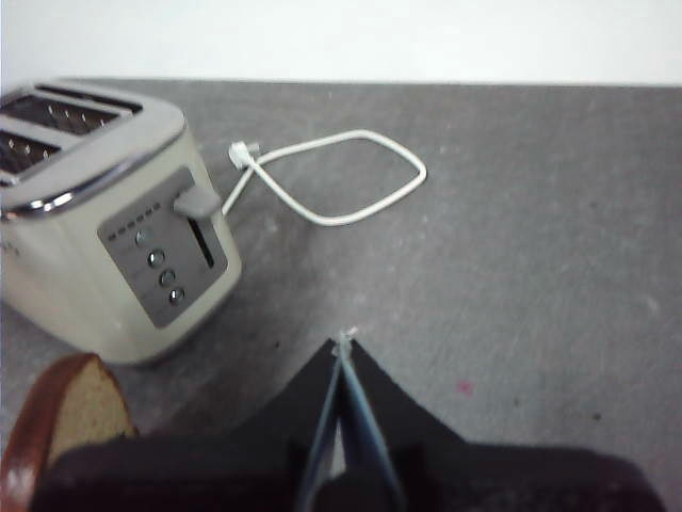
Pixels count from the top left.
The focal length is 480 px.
Question: Say someone nudges the toaster straight toward the middle of the picture. Would it slide left or right?
[a] left
[b] right
Answer: b

Question: If the photo were mistakenly rotated 180 degrees and then flipped left-to-right, which side of centre would the toaster be on, left or right?
[a] left
[b] right
Answer: a

